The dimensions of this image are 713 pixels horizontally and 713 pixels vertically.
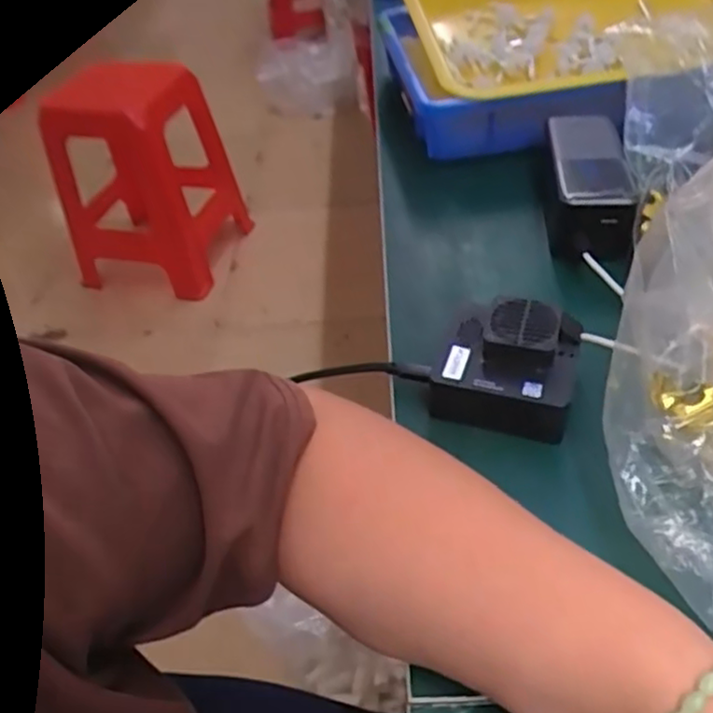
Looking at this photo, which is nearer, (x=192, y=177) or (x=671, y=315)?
(x=671, y=315)

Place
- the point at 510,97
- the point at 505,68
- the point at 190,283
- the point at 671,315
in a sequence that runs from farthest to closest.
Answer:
the point at 190,283 > the point at 505,68 > the point at 510,97 > the point at 671,315

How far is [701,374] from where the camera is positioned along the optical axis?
0.36 m

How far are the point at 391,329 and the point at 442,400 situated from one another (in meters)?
0.11

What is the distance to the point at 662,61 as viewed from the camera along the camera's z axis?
528 millimetres

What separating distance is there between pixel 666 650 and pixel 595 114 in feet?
1.46

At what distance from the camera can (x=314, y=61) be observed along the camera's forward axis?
84.84 inches

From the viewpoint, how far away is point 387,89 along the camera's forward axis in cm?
77.6

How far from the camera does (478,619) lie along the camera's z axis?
0.774ft

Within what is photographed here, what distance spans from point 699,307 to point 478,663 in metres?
0.22

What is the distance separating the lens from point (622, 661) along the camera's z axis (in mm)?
211

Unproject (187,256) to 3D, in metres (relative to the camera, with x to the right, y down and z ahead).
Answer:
(-0.423, -0.250, 1.659)

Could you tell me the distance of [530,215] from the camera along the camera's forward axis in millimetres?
537

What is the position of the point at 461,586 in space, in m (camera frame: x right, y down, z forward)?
(0.038, 0.083, 0.239)

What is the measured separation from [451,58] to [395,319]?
1.061ft

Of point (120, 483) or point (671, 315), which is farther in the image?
point (671, 315)

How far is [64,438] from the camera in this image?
230 millimetres

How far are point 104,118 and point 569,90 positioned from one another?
1.12 m

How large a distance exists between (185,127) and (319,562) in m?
1.60

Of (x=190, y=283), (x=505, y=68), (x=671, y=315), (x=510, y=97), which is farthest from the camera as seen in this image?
(x=190, y=283)

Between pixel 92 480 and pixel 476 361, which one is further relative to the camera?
pixel 476 361

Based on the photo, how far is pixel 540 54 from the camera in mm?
601

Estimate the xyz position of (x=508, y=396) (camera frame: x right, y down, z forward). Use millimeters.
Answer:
(83, 22, 363)
